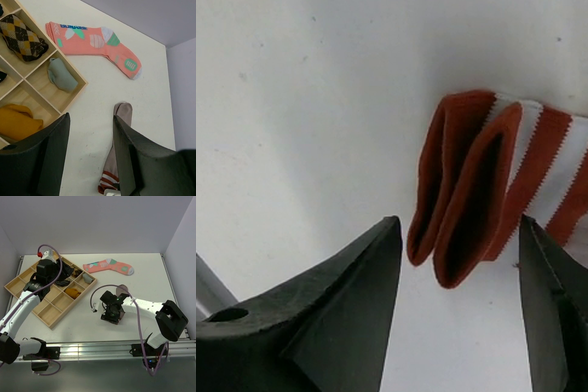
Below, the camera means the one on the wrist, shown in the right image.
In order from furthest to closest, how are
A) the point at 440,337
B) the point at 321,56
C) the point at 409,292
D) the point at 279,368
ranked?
the point at 440,337 → the point at 409,292 → the point at 321,56 → the point at 279,368

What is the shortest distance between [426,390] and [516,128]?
177 mm

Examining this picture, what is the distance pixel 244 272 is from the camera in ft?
0.71

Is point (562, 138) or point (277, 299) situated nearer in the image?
point (277, 299)

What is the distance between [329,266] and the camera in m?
0.11

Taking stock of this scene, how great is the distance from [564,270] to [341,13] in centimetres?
9.3

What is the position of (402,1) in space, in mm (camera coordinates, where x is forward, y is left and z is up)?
(131, -3, 54)

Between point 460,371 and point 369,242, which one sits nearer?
point 369,242

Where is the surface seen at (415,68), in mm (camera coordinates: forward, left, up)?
(144, -7, 39)

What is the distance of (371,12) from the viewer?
0.14 meters

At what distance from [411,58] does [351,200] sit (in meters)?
0.06

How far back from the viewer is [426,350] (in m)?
0.24

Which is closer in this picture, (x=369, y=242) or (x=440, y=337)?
(x=369, y=242)

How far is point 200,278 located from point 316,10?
13.8 centimetres

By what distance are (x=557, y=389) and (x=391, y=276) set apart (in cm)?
6.8

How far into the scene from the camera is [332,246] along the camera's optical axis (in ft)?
0.65

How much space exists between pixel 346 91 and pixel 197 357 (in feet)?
0.37

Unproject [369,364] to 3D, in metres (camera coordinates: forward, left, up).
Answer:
(0.114, 0.005, -0.039)

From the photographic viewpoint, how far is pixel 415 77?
0.15 meters

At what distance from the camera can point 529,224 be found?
0.440 ft

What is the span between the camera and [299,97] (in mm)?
157

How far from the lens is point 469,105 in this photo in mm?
144

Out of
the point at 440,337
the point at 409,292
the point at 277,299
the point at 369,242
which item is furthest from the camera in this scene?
the point at 440,337
